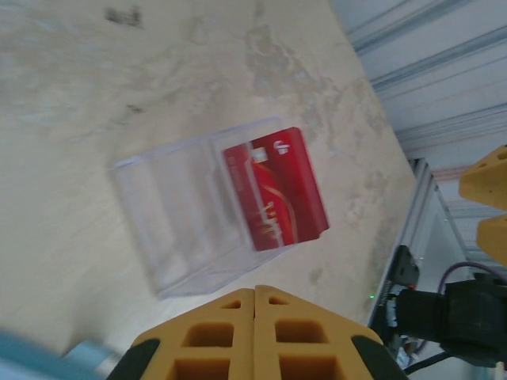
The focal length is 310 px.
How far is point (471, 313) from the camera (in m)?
0.35
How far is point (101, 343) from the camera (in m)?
0.20
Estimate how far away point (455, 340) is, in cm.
35.1
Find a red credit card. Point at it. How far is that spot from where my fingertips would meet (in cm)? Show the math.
Where the fingertips would meet: at (252, 300), depth ≈ 9.4 cm
Red credit card: at (270, 168), depth ≈ 23.5 cm
Ahead = object depth - fingertip depth = 23.5 - 9.4 = 14.1 cm
Right of the fingertips ≈ 1.5 cm
Down from the fingertips ≈ -4.9 cm
Straight-line distance = √(ahead² + right² + down²) = √(14.1² + 1.5² + (-4.9)²) = 15.0 cm
